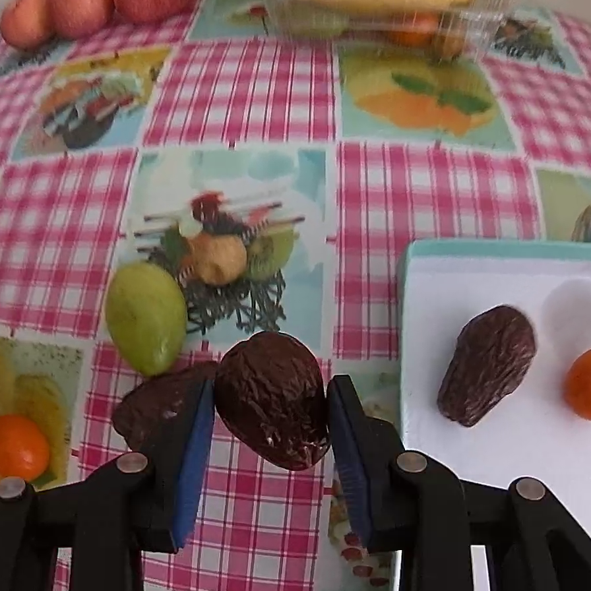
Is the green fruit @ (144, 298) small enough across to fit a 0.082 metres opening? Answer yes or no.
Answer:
Yes.
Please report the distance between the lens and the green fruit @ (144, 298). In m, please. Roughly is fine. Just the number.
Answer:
0.17
